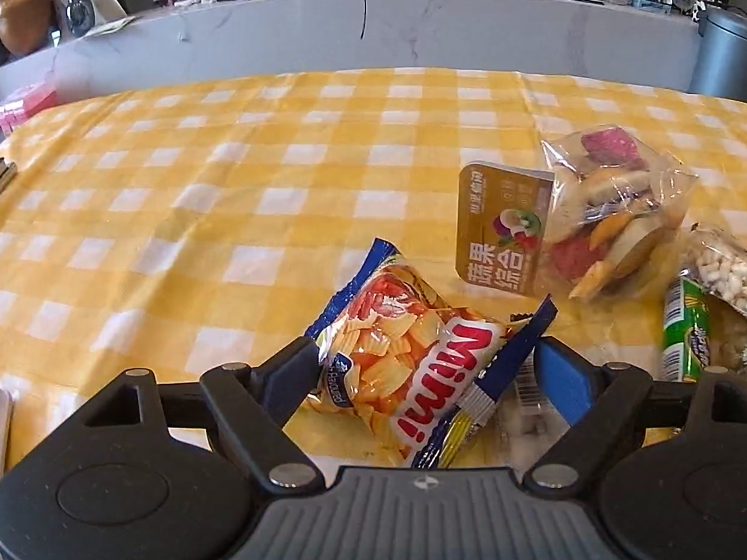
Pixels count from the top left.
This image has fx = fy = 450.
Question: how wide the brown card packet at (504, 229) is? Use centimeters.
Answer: 3.8 centimeters

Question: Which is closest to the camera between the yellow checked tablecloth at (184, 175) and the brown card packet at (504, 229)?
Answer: The brown card packet

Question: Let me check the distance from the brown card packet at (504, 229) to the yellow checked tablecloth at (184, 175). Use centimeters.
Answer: 23.8 centimeters

